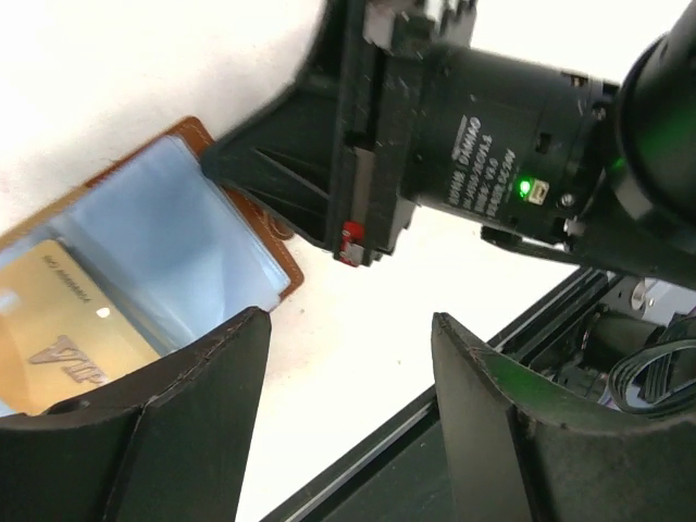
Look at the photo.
the point at (330, 46) depth estimate: 14.8 cm
farther item, the point at (479, 386) vs the point at (385, 323): The point at (385, 323)
depth of the point at (113, 188): 20.4 cm
the point at (194, 485) depth estimate: 8.8 cm
the point at (65, 408) depth: 7.4 cm
distance from the point at (385, 323) to the point at (330, 46): 19.9 cm
range the point at (65, 408) to the point at (479, 386): 7.0 cm
